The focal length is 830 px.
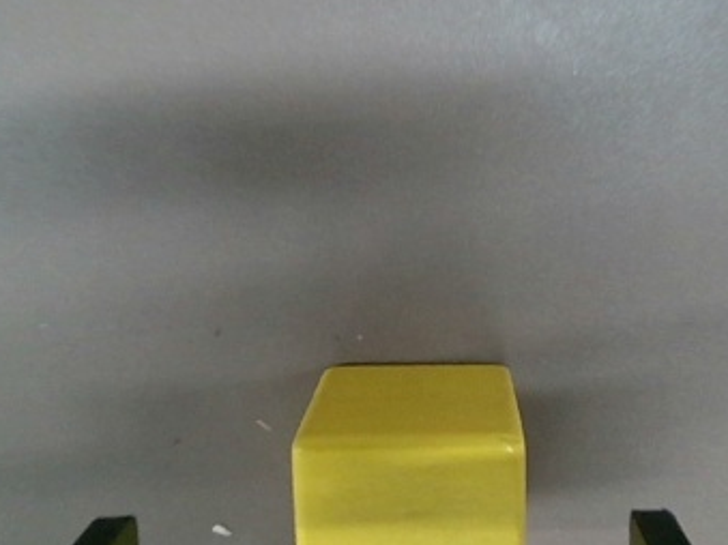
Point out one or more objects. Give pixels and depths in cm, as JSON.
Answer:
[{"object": "block", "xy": [404, 505], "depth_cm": 18.2}]

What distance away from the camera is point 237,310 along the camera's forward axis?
22.1cm

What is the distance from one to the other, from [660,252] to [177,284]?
124 mm

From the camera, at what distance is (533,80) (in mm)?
199

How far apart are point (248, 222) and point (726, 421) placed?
0.446 feet

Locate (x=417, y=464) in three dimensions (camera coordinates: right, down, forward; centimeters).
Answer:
(1.2, 4.1, 18.0)

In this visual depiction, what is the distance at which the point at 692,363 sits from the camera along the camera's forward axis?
8.33 inches

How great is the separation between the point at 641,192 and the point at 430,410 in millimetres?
75

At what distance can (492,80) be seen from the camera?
0.200m

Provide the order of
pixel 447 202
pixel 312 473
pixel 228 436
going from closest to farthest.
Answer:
pixel 312 473 < pixel 447 202 < pixel 228 436

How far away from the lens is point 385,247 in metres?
0.213

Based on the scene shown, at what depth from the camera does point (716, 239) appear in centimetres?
20.4

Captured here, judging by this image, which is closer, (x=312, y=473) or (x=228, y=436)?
(x=312, y=473)

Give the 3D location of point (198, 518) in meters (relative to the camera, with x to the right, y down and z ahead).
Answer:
(-0.045, 0.067, 0.235)

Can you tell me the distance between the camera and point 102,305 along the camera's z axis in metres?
0.224

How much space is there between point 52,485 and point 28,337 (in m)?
0.042

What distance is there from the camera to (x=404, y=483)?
0.181m
